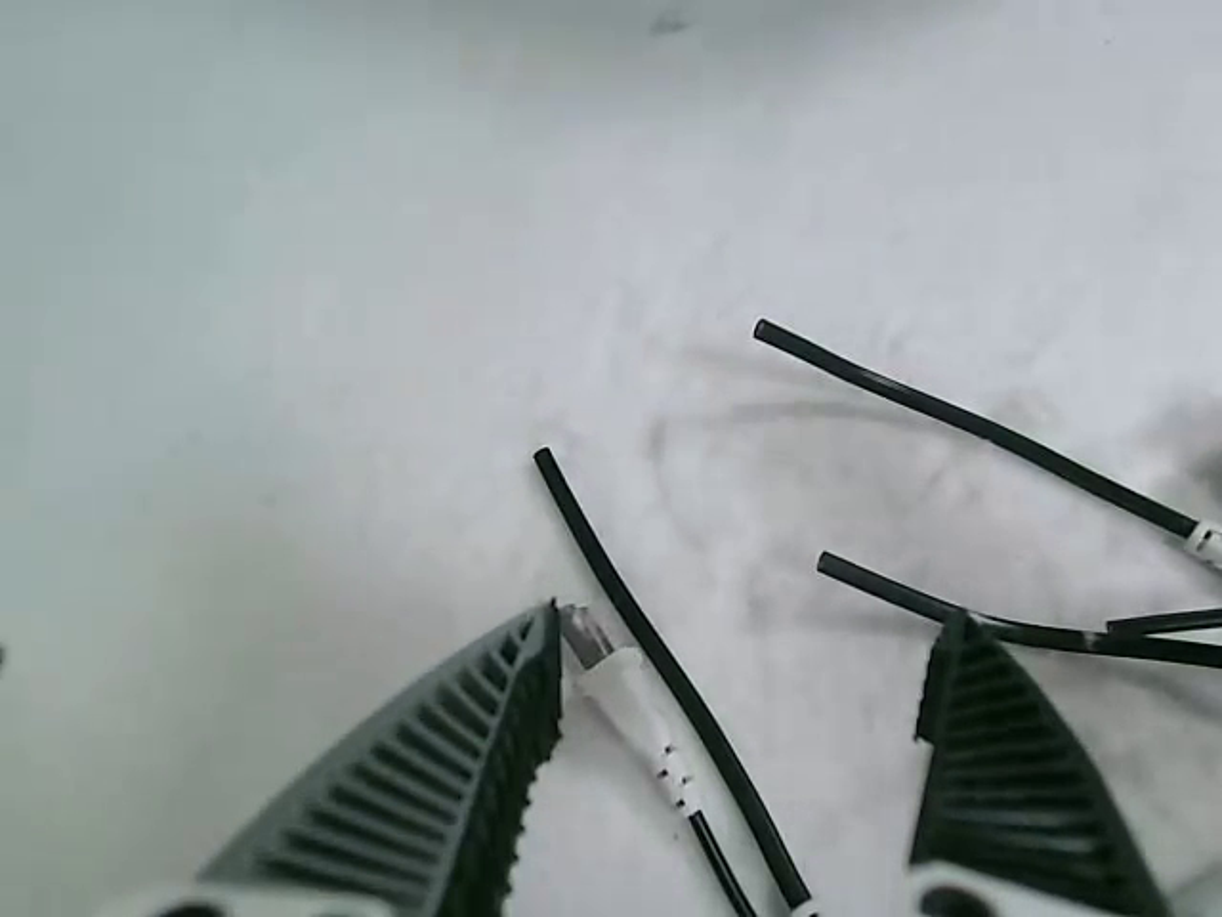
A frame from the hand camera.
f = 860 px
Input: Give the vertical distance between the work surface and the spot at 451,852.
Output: 11.9 centimeters.
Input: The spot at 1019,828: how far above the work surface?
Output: 11.4 centimeters.
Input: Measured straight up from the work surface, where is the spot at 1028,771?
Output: 11.1 centimeters.
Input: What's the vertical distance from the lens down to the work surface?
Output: 20.9 centimeters.
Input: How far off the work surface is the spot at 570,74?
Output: 0.0 centimeters.
